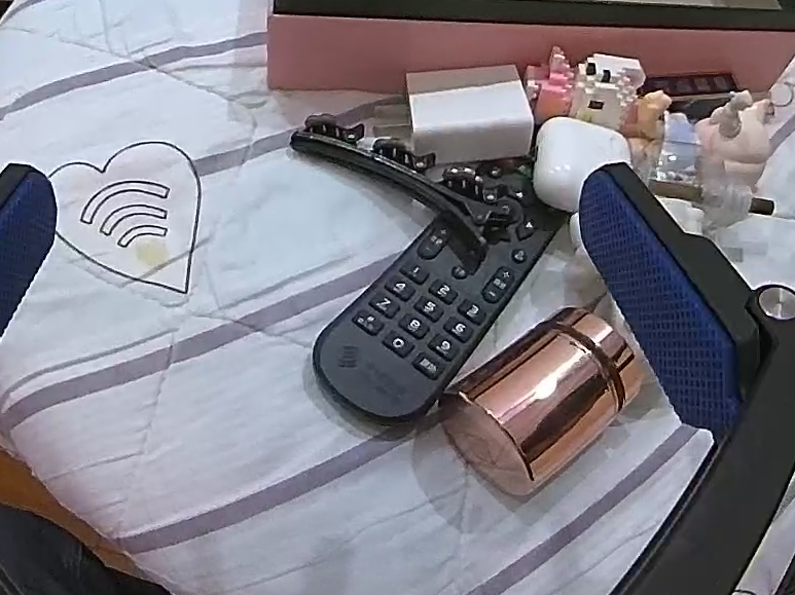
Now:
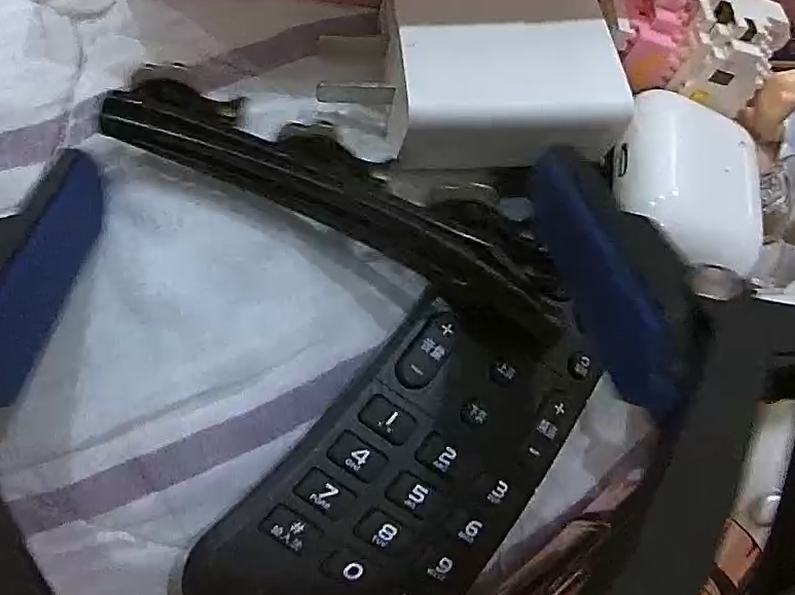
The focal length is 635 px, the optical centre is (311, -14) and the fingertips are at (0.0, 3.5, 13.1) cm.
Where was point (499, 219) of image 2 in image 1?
[469, 184]
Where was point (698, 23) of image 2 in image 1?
[578, 77]
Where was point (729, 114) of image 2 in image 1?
[611, 126]
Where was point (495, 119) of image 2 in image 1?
[459, 134]
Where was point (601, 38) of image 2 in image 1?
[517, 91]
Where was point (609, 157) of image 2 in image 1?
[531, 153]
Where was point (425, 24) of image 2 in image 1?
[424, 94]
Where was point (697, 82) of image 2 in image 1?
[584, 110]
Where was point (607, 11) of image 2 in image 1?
[523, 78]
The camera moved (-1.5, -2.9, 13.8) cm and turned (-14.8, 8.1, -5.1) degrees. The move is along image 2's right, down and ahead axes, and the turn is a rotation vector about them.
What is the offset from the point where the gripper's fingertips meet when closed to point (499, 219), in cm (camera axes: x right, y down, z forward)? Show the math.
Match in image 1: (469, 184)
Lens distortion: large, but it mostly cancels out here
Without the rotation = (469, 184) rotated by (14.8, -8.1, 5.1) degrees = (361, 20)
Shift in y = 20 − 219 = -199 px
Pixels from centre = 20 − (-14) = 34 px
Depth = (focal length × move down − pixels from centre × move ahead) / shift = (635 × (-2.9) − 34 × 13.8) / (-199) = (-1841.5 − 469.2) / (-199) = -2310.7 / (-199) = 11.6 cm
Right of the camera ≈ 3.7 cm
Down from the camera ≈ 4.6 cm
Offset = (right, down, depth) − fingertips = (3.7, 4.6, 11.6) − (0.0, 3.5, 13.1) = (3.7, 1.1, -1.5) cm
Between the fingers? maybe
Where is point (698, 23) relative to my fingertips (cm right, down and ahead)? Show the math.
Match in image 1: (578, 77)
Lens distortion: too large to triangulate
Estimated depth ≈ 13.0 cm
Right of the camera ≈ 9.2 cm
Down from the camera ≈ 0.9 cm
Offset = (right, down, depth) − fingertips = (9.2, 0.9, 13.0) − (0.0, 3.5, 13.1) = (9.2, -2.6, -0.1) cm
Between the fingers? no
